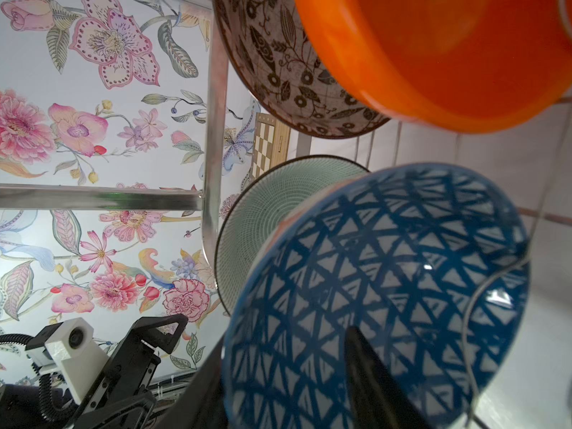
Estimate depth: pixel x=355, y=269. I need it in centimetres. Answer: 12.8 cm.
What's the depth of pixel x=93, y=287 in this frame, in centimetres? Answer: 64.1 cm.
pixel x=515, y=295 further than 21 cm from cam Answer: Nope.
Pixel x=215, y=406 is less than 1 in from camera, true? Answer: Nope.
